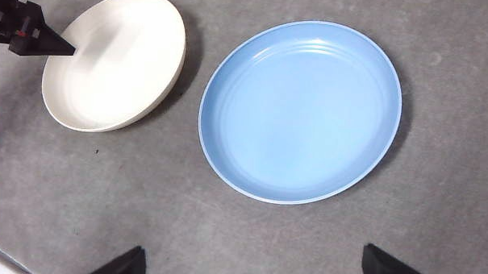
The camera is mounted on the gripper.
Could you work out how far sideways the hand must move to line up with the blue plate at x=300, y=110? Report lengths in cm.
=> I'd say 4.8 cm to the right.
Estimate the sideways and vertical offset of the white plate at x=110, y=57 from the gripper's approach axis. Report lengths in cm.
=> It's 18.7 cm to the left and 3.6 cm up in the gripper's frame.
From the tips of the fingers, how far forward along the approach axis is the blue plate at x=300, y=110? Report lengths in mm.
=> 271 mm ahead.
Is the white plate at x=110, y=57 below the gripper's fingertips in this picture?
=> No.
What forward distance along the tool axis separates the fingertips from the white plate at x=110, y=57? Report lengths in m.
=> 0.395 m.
